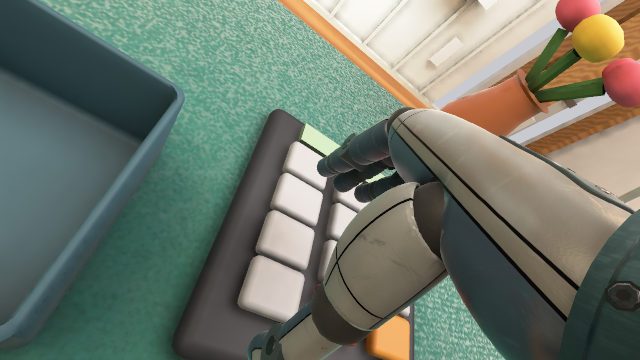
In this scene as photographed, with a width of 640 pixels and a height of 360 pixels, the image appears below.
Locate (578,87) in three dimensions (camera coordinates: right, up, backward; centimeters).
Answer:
(33.8, 12.1, -40.1)

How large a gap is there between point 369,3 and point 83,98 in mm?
1996

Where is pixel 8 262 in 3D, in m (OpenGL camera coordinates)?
(-0.173, -0.046, -0.170)

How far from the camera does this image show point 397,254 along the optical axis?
8.0 centimetres

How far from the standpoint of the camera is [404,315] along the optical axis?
28.7 centimetres

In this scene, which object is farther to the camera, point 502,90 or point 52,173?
point 502,90

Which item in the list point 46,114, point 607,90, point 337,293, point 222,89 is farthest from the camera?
point 607,90

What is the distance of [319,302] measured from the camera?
0.10m

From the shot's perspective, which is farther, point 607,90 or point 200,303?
point 607,90

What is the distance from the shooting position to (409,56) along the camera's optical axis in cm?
204.7

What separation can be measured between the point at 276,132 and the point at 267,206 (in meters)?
0.08

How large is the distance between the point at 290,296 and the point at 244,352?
0.05 metres

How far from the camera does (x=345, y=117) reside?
1.369 ft

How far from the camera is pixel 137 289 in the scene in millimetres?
200

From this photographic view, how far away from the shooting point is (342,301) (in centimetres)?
9.2

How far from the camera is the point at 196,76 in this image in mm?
299

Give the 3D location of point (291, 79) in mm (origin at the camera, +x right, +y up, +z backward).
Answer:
(-36, 126, -383)

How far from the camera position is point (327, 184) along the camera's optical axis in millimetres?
315

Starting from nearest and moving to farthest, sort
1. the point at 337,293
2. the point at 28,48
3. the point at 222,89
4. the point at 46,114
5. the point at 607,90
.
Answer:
the point at 337,293 < the point at 28,48 < the point at 46,114 < the point at 222,89 < the point at 607,90

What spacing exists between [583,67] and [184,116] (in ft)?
6.91

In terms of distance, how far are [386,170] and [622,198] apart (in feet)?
1.36

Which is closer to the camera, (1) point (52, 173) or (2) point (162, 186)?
(1) point (52, 173)

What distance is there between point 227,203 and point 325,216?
0.302ft
